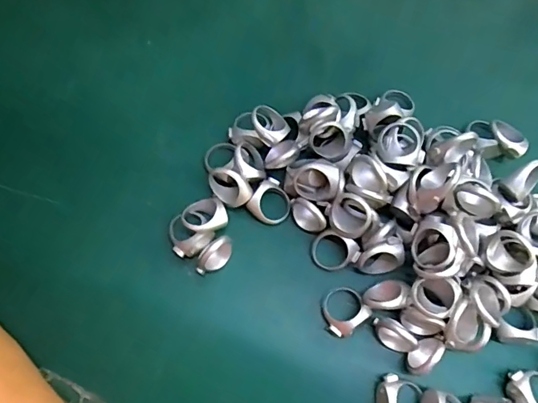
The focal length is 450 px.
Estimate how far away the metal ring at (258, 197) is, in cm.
23.4
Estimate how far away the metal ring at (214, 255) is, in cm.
22.3
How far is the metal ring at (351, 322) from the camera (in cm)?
22.1
